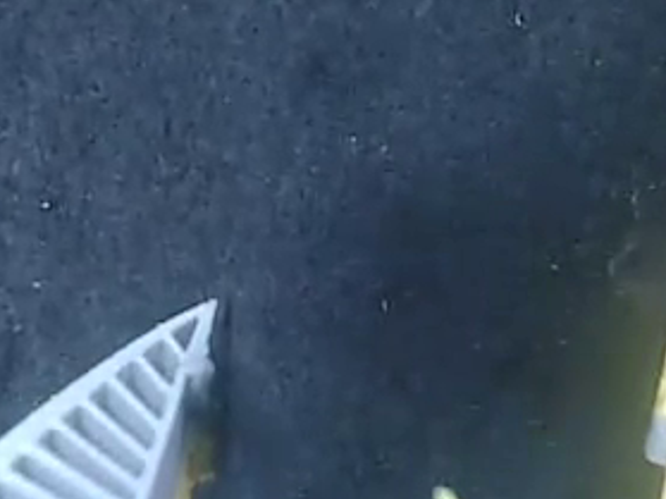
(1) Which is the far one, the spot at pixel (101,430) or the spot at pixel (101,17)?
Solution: the spot at pixel (101,17)
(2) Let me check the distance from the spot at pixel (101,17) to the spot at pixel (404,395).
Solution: 72 millimeters
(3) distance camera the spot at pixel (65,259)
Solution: 161 millimeters
